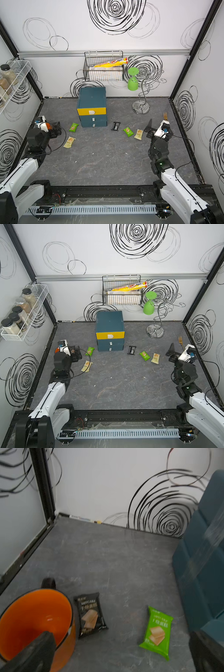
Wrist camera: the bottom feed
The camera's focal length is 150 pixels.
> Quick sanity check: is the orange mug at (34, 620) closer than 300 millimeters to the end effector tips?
Yep.
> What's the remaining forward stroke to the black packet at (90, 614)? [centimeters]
13.0 centimeters.
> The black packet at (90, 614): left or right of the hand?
Left.
